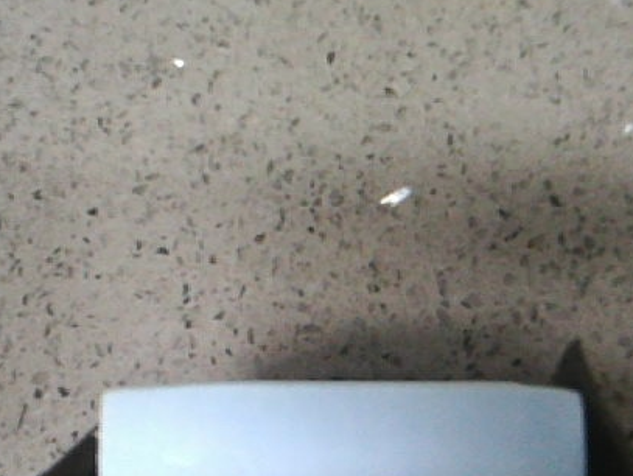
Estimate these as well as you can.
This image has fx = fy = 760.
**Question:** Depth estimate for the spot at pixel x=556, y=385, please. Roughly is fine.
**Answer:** approximately 0.16 metres

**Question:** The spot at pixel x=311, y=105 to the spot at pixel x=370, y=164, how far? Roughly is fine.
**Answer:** approximately 0.02 metres

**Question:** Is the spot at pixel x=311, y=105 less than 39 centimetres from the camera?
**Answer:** yes

